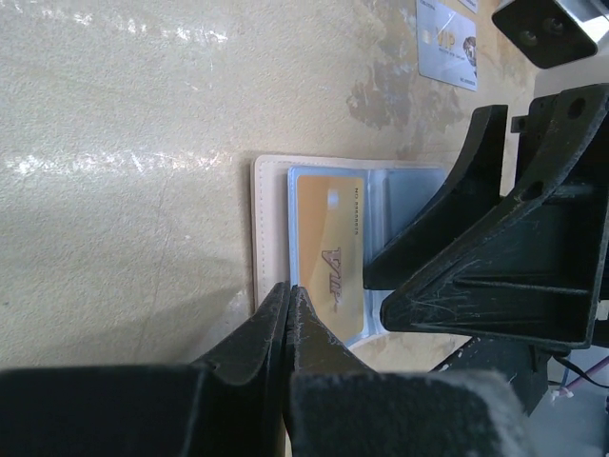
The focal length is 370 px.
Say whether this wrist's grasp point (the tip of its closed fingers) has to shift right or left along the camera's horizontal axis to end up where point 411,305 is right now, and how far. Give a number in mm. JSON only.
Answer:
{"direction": "right", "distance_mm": 51}

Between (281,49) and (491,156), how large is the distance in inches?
4.78

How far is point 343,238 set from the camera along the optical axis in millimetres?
190

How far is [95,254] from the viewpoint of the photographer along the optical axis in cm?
12.2

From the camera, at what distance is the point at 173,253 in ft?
0.457

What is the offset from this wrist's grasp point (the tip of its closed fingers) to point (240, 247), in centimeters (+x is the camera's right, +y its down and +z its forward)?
(-2.2, -1.8, 1.0)

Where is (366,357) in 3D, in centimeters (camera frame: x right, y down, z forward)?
(3.3, 7.4, 21.7)

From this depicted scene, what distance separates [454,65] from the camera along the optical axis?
0.903 ft

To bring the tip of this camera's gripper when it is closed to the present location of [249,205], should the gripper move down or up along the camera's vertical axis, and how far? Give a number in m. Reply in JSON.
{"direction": "up", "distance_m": 0.036}

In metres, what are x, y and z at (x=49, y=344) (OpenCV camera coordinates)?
(-0.081, 0.035, 0.114)

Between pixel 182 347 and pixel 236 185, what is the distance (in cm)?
6.8

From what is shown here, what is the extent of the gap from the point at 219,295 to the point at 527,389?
370mm

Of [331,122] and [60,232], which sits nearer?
[60,232]

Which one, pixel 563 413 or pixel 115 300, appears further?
pixel 563 413

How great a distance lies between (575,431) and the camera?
20.01 inches

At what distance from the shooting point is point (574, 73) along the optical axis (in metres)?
0.175

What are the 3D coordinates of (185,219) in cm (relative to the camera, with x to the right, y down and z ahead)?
(-4.8, -0.5, 14.2)

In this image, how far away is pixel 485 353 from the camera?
0.319 metres

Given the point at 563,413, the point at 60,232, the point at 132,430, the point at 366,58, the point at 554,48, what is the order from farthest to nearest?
1. the point at 563,413
2. the point at 366,58
3. the point at 554,48
4. the point at 60,232
5. the point at 132,430

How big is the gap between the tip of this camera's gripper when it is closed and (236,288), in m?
0.025

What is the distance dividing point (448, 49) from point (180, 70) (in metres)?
0.212

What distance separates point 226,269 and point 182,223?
27mm

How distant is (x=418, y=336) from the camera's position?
9.98 inches

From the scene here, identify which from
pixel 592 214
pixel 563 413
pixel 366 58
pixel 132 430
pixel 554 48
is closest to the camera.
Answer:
pixel 132 430

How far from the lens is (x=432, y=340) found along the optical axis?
26.6 cm

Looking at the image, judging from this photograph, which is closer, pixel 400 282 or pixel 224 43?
pixel 224 43

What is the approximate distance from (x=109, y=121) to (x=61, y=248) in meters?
0.045
